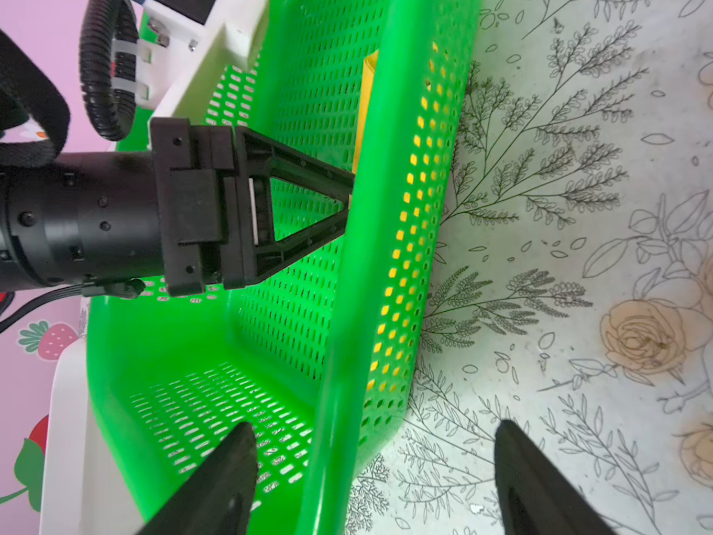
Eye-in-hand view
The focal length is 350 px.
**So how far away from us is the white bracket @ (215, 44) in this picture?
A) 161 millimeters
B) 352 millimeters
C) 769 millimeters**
A

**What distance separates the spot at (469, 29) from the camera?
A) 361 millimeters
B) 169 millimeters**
B

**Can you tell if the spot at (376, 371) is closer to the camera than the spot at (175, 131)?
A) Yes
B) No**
B

